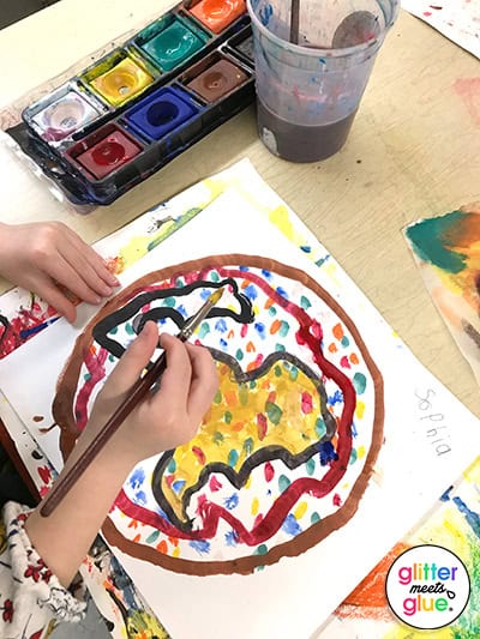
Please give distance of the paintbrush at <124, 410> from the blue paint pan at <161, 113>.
253 mm
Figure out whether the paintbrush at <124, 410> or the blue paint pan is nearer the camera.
The paintbrush
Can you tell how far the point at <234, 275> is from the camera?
744 mm
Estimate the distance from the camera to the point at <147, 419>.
635 mm
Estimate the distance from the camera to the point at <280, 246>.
751 mm
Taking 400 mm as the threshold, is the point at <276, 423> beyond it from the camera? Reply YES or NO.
YES
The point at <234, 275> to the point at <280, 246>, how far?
40 mm
